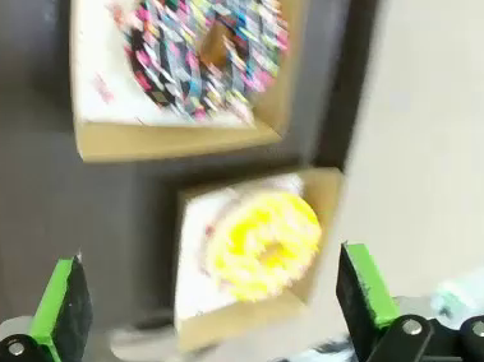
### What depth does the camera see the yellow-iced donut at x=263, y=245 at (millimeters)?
The yellow-iced donut at x=263, y=245 lies at roughly 334 millimeters from the camera.

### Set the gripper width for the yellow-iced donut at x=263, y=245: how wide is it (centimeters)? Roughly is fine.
The physical width of the yellow-iced donut at x=263, y=245 comes out to 9 centimeters.

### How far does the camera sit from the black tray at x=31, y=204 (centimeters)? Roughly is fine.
The black tray at x=31, y=204 sits 28 centimeters from the camera.

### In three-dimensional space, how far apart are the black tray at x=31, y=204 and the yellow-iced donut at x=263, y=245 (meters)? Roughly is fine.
Going straight from the black tray at x=31, y=204 to the yellow-iced donut at x=263, y=245 covers 0.17 meters.

